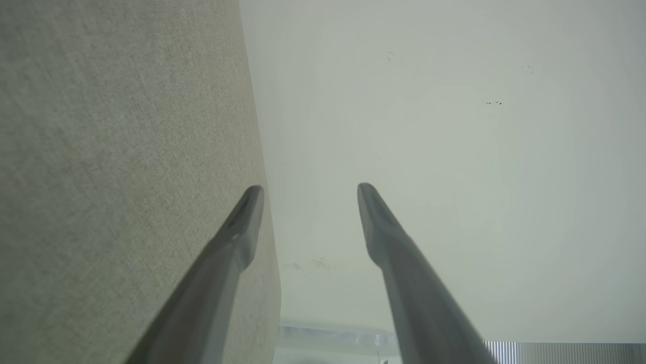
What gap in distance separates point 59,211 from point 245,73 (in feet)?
0.88

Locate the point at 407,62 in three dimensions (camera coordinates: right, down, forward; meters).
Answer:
(0.188, -0.242, 0.538)

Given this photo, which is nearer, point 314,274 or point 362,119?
point 362,119

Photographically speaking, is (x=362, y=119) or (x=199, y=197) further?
(x=362, y=119)

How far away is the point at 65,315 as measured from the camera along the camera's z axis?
0.11 metres

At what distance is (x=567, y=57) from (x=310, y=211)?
0.74m

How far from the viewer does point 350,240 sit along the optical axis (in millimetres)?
854

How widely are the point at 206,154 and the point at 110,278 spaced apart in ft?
0.40

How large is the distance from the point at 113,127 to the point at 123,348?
13.7cm

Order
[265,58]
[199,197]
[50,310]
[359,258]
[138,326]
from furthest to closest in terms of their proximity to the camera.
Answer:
[359,258], [265,58], [199,197], [138,326], [50,310]

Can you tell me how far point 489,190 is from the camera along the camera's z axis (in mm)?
721

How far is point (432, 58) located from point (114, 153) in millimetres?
583

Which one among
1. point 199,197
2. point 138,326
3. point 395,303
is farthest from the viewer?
point 199,197

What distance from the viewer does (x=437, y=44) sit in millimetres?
515

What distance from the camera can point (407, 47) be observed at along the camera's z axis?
1.705 feet

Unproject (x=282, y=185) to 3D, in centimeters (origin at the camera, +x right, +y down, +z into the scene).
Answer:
(-11.5, 3.5, 73.0)

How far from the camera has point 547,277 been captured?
0.93 meters

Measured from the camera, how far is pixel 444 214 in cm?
77.4

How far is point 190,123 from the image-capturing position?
0.20 meters

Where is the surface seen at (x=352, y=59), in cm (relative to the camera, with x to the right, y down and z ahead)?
(6.7, -24.7, 53.6)

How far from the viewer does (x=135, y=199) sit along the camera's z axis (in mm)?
150

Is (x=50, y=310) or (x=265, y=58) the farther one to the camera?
(x=265, y=58)

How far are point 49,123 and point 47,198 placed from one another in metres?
0.03
